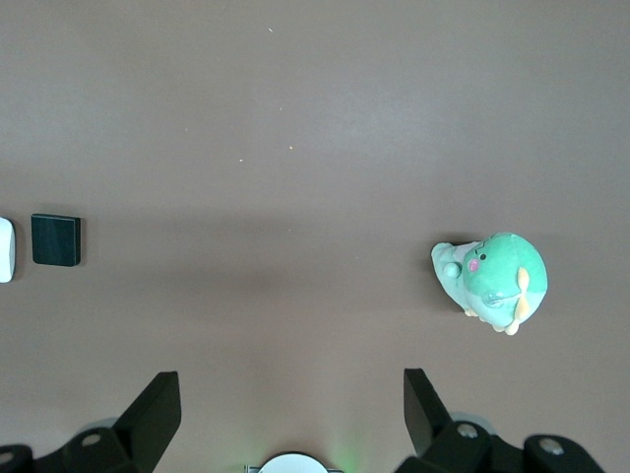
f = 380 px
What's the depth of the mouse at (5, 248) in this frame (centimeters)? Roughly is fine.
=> The depth is 62 centimeters.
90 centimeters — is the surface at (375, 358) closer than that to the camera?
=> Yes
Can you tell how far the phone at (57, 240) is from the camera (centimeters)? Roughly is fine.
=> Roughly 63 centimeters from the viewpoint.
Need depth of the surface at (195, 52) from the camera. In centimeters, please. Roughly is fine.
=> It's about 58 centimeters away.
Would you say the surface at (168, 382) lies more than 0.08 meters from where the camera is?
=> Yes
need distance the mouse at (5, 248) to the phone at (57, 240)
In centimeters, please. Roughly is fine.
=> It's about 8 centimeters.
